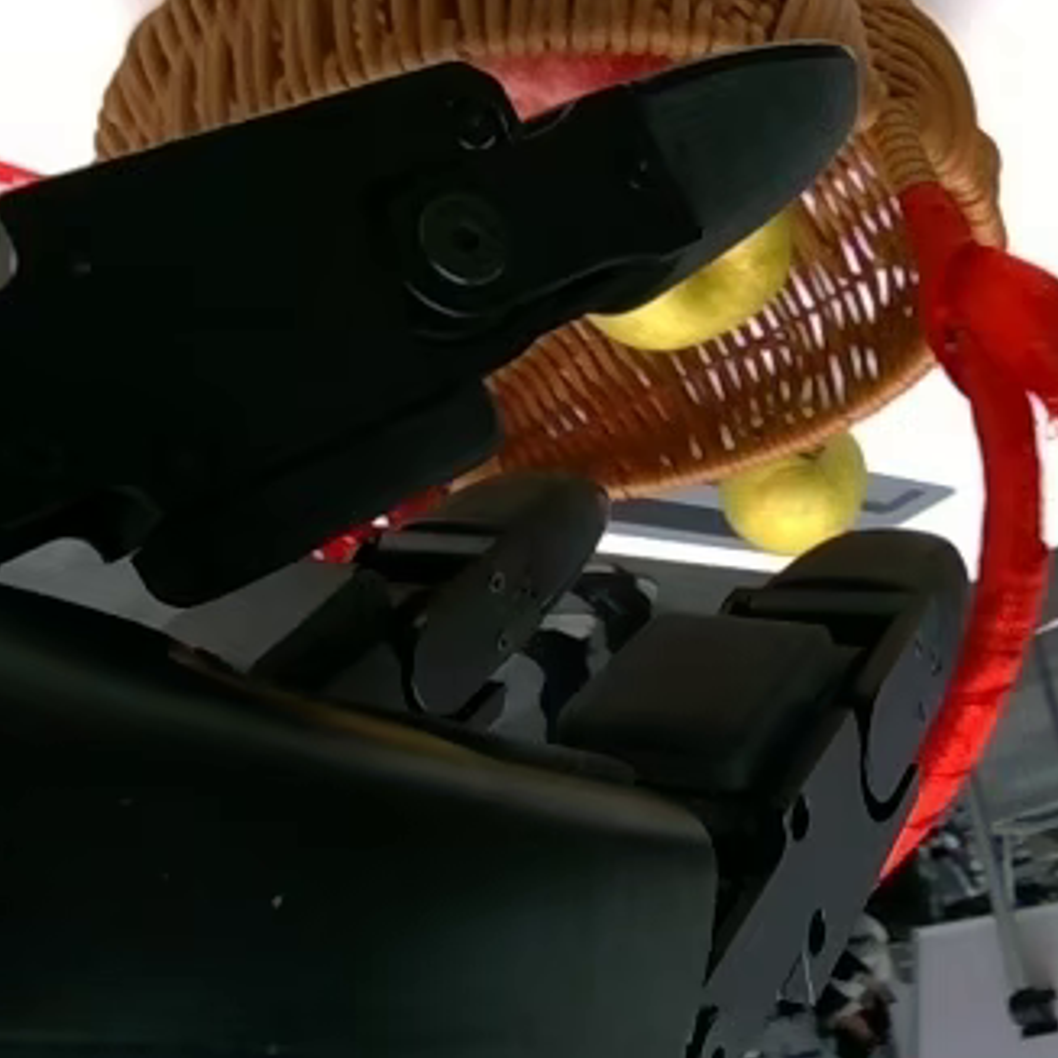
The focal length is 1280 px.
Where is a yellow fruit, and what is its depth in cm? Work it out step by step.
Pixel: (787, 503)
Endpoints: (733, 526), (864, 478)
Apparent size = sqrt((864 - 733)**2 + (526 - 478)**2) = 140 px
True size ~ 5.5 cm
Distance from the camera = focal length * true size / apparent size = 1280 * 5.5 / 140 = 50.3 cm
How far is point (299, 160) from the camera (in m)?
0.08
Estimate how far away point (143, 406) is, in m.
0.07
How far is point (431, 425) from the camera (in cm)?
8.8
